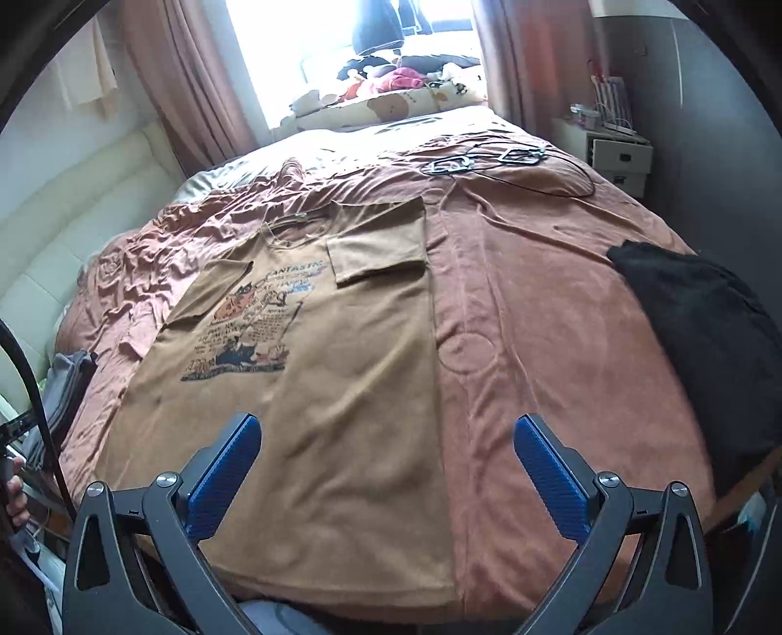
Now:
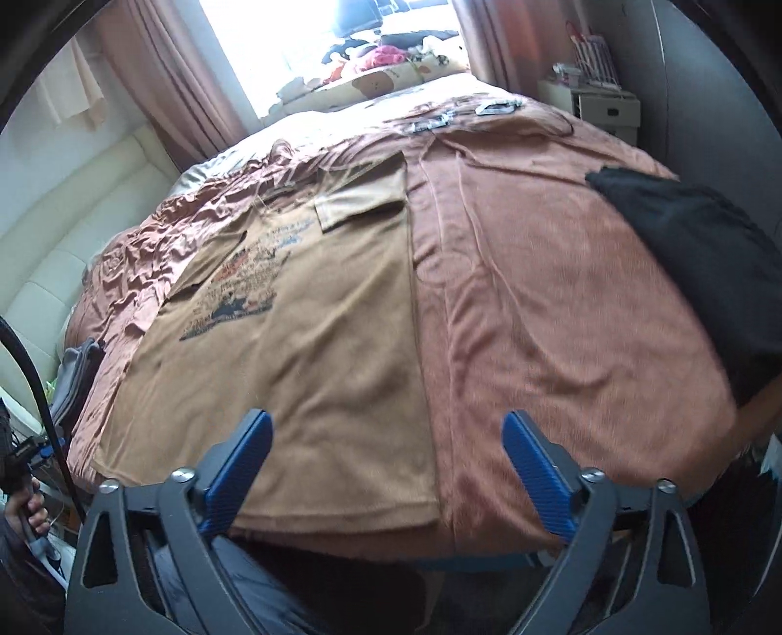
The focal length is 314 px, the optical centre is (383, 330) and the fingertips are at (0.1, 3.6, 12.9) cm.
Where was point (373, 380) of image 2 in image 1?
[395, 471]
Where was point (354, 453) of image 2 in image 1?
[376, 538]
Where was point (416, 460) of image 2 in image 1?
[436, 551]
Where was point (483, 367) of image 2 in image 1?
[501, 465]
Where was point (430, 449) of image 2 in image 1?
[448, 539]
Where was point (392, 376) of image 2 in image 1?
[415, 471]
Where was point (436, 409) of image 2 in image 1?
[454, 503]
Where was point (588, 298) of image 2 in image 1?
[601, 399]
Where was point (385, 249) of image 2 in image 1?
[406, 320]
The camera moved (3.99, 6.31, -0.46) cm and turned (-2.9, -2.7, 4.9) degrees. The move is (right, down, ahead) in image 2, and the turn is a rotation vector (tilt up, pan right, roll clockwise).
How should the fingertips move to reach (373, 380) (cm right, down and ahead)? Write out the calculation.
In image 1: (395, 471)
Lens distortion: too large to triangulate
Depth by eye ≈ 25.3 cm
Right of the camera = (x - centre x) * depth / focal length = (373 - 383) * 25.3 / 314 = -0.8 cm
Down from the camera = (y - centre y) * depth / focal length = (380 - 330) * 25.3 / 314 = 4.0 cm
Offset = (right, down, depth) - fingertips = (-0.8, 4.0, 25.3) - (0.1, 3.6, 12.9) = (-0.9, 0.4, 12.4) cm
If I closed now, would that point be between the fingertips? no
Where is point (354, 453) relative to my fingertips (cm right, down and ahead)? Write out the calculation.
In image 1: (376, 538)
Lens distortion: too large to triangulate
Depth by eye ≈ 22.2 cm
Right of the camera ≈ -2.2 cm
Down from the camera ≈ 9.2 cm
Offset = (right, down, depth) - fingertips = (-2.2, 9.2, 22.2) - (0.1, 3.6, 12.9) = (-2.3, 5.6, 9.3) cm
If I closed now, would that point be between the fingertips? no
